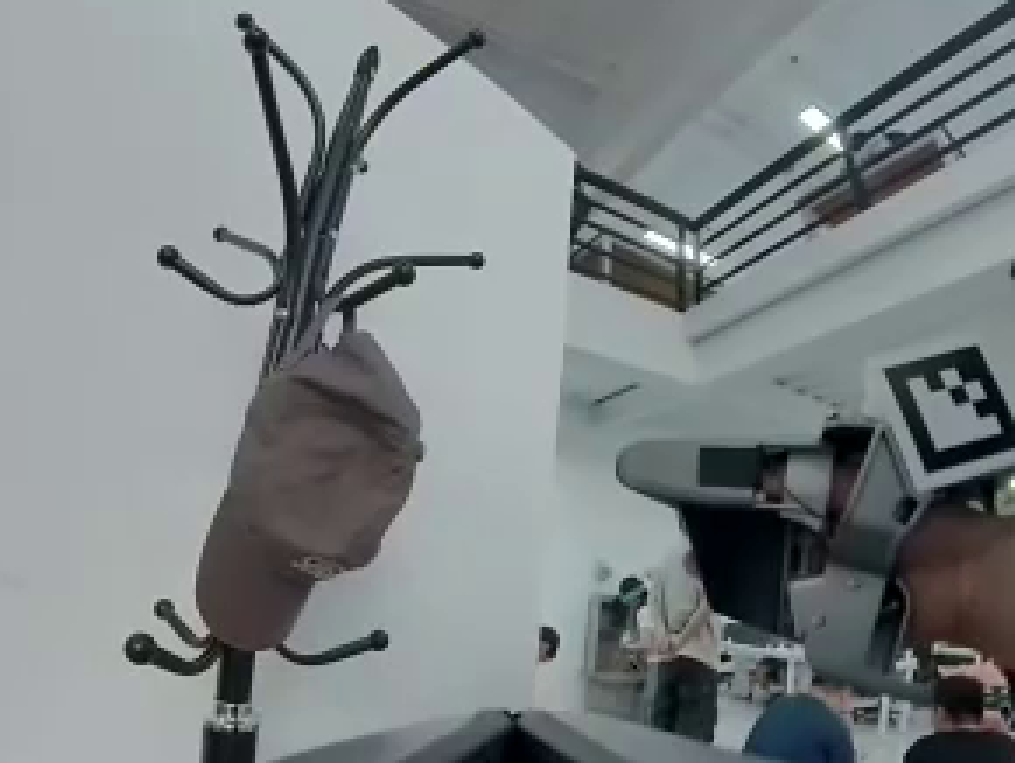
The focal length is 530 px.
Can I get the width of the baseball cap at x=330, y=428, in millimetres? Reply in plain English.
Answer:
The breadth of the baseball cap at x=330, y=428 is about 132 mm.
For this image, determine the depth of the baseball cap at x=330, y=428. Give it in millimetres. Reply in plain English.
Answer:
The baseball cap at x=330, y=428 lies at roughly 392 mm from the camera.
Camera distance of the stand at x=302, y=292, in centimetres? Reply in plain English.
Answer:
The depth of the stand at x=302, y=292 is 49.0 cm.
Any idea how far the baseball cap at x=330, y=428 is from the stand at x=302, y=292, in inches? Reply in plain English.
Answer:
The baseball cap at x=330, y=428 and the stand at x=302, y=292 are 7.0 in apart.
